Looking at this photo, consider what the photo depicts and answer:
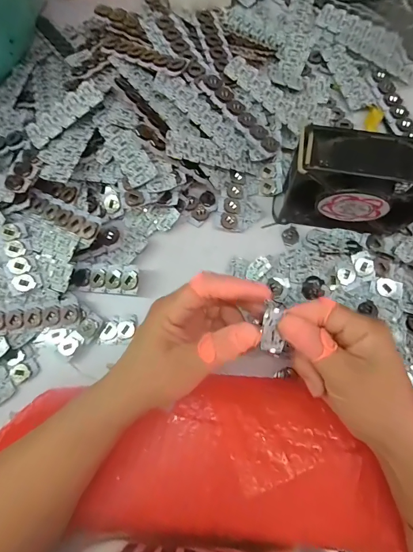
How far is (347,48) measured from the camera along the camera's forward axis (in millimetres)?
373

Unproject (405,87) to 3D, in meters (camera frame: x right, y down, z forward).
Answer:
(0.239, -0.227, 0.366)

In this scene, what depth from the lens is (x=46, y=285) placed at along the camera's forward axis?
1.083ft

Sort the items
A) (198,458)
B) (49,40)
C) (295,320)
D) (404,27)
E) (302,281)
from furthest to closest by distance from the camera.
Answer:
(49,40) > (404,27) > (302,281) > (198,458) > (295,320)

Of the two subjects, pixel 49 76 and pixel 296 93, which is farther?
pixel 49 76

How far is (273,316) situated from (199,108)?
0.775ft

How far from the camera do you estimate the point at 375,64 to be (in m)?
0.369

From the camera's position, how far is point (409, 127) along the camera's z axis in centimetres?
35.8

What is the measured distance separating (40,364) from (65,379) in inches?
1.21

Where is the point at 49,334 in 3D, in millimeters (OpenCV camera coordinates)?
(-157, 57, 333)

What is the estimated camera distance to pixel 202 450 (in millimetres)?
277

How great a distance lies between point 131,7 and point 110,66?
0.502ft

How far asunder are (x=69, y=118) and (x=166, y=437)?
0.322 meters

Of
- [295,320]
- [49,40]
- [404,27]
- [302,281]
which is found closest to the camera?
[295,320]

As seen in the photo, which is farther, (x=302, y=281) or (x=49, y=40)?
(x=49, y=40)

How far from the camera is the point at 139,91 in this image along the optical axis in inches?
13.58

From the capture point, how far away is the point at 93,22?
419 millimetres

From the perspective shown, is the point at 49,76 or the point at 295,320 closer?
the point at 295,320

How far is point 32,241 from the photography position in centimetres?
33.3

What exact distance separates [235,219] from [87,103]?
19.7 cm

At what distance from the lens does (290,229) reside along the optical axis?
346 mm

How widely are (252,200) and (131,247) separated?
142 millimetres

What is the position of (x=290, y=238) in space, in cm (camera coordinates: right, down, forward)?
(9.0, -4.1, 34.4)
